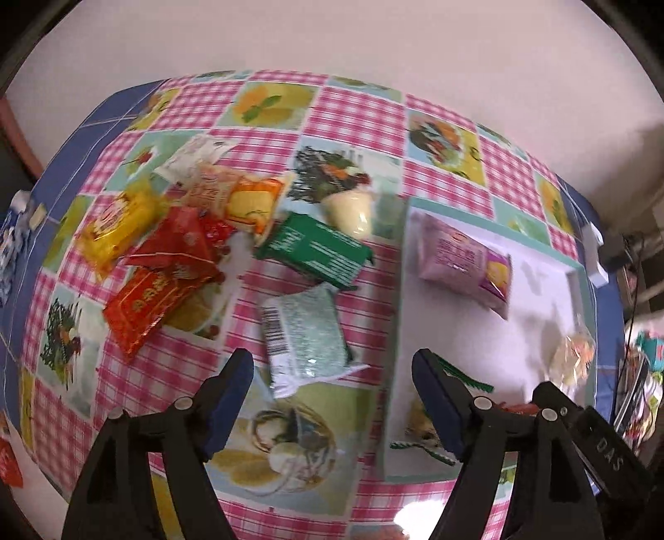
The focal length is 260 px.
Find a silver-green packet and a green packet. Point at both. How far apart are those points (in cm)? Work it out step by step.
Silver-green packet: at (303, 337), depth ≈ 16.1 cm
Green packet: at (316, 249), depth ≈ 18.4 cm
Difference across the image ≈ 5.9 cm
Depth difference = 18.4 - 16.1 = 2.3 cm
Distance = sqrt(difference across the image^2 + depth difference^2) = sqrt(5.9^2 + 2.3^2) = 6.3 cm
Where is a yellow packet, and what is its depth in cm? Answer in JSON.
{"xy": [120, 224], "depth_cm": 16.0}
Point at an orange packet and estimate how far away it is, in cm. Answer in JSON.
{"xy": [253, 200], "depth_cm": 18.2}
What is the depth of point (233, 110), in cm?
26.6
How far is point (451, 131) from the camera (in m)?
0.290
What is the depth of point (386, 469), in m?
0.147
